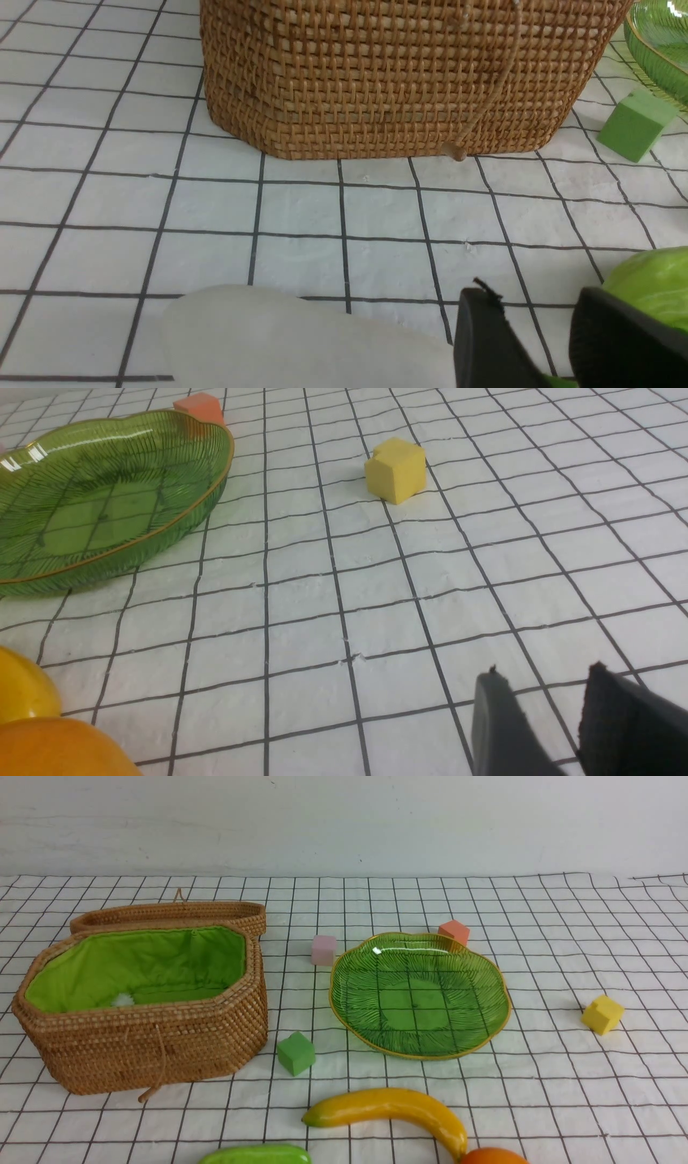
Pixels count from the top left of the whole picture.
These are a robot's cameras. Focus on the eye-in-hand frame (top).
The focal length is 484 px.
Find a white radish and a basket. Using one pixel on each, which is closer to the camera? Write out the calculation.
White radish: at (280, 340), depth ~ 21.7 cm
Basket: at (398, 81), depth ~ 27.0 cm
Compare the depths: 21.7 < 27.0
Closer: white radish
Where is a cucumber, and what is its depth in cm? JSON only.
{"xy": [653, 277], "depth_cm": 21.0}
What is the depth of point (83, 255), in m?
0.23
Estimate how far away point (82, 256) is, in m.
0.23
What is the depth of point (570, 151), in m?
0.35
